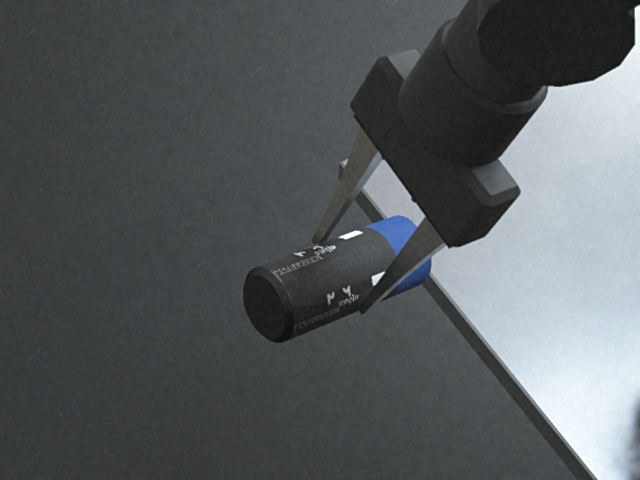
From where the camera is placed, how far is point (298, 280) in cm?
90.3

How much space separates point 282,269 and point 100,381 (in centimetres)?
104.2

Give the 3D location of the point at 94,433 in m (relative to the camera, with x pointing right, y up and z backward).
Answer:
(-0.302, -0.259, -1.854)

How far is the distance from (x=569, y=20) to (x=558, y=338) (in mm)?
472

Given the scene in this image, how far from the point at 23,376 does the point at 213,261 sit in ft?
1.033

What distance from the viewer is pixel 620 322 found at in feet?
3.714

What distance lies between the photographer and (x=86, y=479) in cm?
181.9

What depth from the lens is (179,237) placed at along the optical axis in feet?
6.635

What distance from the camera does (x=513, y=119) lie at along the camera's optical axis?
0.773 metres

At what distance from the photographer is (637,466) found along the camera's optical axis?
1065 millimetres

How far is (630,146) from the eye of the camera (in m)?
1.227

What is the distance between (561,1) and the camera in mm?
685

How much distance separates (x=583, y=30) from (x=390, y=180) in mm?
508

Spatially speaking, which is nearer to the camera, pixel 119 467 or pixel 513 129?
pixel 513 129

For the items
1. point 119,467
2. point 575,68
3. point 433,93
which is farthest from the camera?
point 119,467

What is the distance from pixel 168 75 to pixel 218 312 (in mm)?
437

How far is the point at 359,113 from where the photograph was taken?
0.861 m

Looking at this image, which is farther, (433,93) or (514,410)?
(514,410)

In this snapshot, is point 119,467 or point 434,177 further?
point 119,467

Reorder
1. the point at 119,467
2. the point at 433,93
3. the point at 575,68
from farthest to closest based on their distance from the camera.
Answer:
the point at 119,467, the point at 433,93, the point at 575,68

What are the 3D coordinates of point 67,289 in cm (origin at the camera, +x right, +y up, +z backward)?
(-36.0, -7.1, -197.1)

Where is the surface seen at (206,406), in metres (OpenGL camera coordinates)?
(-0.154, -0.226, -1.879)

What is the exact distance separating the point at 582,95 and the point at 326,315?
1.474 ft
